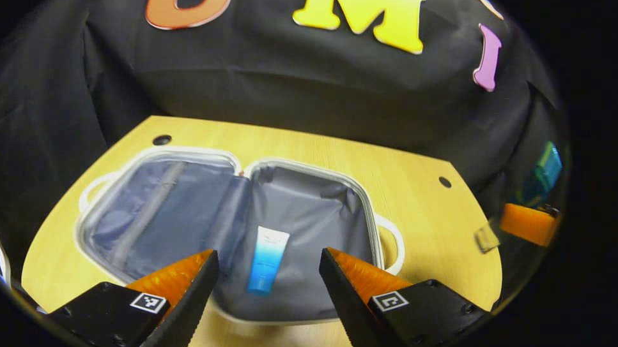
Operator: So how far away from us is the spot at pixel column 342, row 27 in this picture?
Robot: ~37.3cm
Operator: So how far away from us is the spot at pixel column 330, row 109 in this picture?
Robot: ~53.8cm
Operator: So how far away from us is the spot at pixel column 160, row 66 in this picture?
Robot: ~38.2cm
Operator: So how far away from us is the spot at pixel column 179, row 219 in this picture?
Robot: ~23.1cm
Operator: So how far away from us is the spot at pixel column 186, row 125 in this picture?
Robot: ~49.6cm
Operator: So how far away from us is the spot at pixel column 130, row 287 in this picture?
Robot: ~5.6cm
